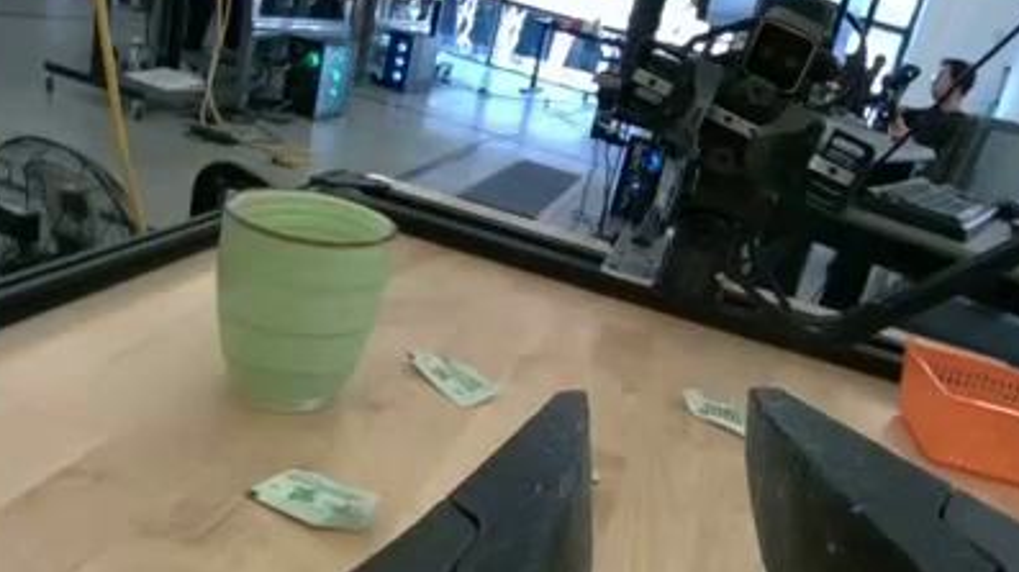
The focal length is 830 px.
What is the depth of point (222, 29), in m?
4.476
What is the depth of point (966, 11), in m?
4.930
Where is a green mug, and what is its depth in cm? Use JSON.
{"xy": [304, 265], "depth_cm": 40.6}
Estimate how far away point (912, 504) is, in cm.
7.2
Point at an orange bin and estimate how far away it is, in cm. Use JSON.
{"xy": [1004, 424], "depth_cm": 57.9}
